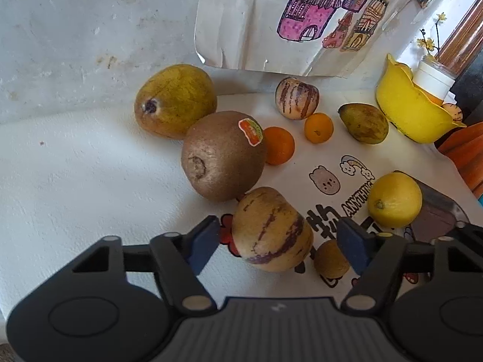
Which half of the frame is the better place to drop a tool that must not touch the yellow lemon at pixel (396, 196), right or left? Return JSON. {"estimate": "left"}
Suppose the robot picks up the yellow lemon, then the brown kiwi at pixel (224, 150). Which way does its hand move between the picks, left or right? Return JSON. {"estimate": "left"}
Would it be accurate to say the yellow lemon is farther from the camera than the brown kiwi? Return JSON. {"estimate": "yes"}
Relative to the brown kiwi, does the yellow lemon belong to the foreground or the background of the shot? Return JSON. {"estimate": "the background"}
